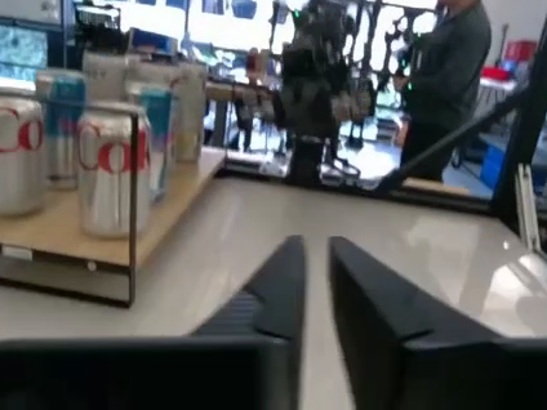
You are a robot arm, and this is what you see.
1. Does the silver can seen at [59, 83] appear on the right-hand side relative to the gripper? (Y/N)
N.
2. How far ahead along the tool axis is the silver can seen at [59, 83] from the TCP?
14.4 inches.
